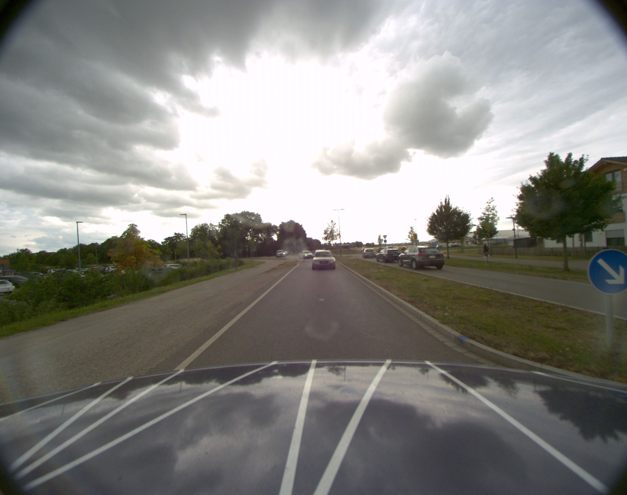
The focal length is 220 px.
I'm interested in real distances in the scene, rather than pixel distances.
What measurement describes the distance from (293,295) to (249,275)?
9198mm

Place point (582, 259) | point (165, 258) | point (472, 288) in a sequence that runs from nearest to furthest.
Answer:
point (472, 288)
point (582, 259)
point (165, 258)

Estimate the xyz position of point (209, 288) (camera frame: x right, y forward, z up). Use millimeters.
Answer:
(-5481, 11447, -2004)

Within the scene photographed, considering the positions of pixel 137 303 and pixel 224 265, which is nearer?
pixel 137 303

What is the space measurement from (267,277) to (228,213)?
225 feet

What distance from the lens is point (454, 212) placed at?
2379 cm

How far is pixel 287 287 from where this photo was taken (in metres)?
9.57

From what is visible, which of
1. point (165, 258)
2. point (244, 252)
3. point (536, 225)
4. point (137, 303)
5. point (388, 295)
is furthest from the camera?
point (244, 252)

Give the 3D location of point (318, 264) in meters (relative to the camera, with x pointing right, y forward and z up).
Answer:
(0.28, 15.83, -1.01)

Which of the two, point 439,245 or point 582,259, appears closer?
point 582,259

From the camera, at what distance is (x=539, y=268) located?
611 inches

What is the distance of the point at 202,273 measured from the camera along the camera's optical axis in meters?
21.1

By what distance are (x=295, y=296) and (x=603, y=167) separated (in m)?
34.0

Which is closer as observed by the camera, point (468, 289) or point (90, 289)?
point (468, 289)

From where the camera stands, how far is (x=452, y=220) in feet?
75.6

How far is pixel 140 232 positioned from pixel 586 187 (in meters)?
28.7

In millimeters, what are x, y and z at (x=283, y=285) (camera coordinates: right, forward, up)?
(-1461, 10271, -1662)

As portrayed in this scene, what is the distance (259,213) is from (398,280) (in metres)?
74.3

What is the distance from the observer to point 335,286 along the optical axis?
947 centimetres

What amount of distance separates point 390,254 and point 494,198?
18.1 metres

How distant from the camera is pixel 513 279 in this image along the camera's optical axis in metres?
9.94

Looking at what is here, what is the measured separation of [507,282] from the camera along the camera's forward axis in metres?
9.16

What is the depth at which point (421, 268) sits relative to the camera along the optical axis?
1415 centimetres
